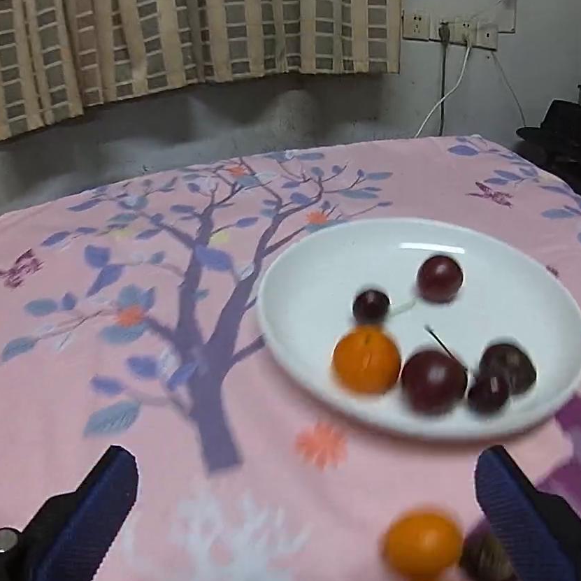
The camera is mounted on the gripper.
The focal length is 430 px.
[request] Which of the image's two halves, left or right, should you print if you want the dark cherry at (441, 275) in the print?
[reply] Right
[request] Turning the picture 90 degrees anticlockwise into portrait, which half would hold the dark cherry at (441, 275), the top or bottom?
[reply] Top
